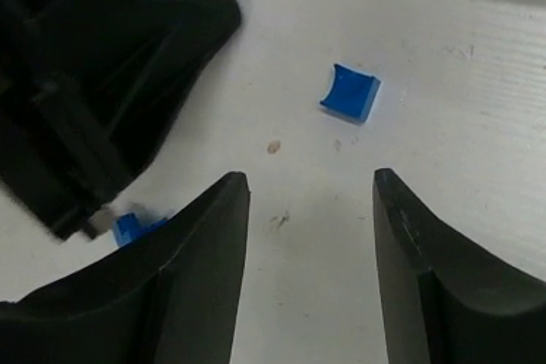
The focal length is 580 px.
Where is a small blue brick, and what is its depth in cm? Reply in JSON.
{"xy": [351, 96], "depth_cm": 20.0}
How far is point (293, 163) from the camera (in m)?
0.210
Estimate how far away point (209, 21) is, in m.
0.200
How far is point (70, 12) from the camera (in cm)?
14.4
